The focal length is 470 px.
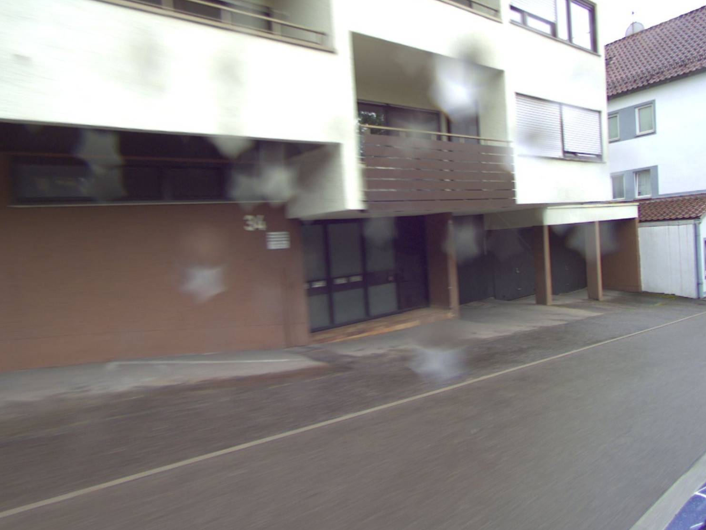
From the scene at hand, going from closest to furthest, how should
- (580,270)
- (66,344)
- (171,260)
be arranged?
(66,344) < (171,260) < (580,270)

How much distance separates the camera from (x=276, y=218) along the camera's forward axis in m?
8.31

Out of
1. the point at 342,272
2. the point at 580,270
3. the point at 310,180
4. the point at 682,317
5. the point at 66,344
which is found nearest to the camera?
the point at 66,344

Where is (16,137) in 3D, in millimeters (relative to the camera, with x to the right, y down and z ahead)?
(-4144, -1511, 5621)

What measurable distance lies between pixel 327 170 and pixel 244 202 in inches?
61.2

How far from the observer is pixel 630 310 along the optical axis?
13182 millimetres

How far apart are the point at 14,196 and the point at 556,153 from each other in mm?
10521

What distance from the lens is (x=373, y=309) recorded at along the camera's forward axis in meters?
10.7

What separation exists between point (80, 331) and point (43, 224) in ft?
4.79

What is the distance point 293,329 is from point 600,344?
5264 mm

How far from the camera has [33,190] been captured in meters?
6.19

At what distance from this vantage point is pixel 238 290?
25.8ft

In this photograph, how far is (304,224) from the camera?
9.53 m

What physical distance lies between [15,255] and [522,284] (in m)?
15.0

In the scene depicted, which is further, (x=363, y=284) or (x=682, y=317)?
(x=682, y=317)

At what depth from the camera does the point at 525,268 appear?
17078 millimetres

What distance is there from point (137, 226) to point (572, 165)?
9.64 m

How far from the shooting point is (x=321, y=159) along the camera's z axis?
7554 millimetres

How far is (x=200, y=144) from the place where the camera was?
6726 millimetres

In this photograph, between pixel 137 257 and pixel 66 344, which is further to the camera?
pixel 137 257

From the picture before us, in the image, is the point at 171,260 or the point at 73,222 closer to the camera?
the point at 73,222

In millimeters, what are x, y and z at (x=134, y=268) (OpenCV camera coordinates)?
(-3203, 49, 6805)

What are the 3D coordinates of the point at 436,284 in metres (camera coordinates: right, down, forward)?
(2.02, 0.47, 11.72)
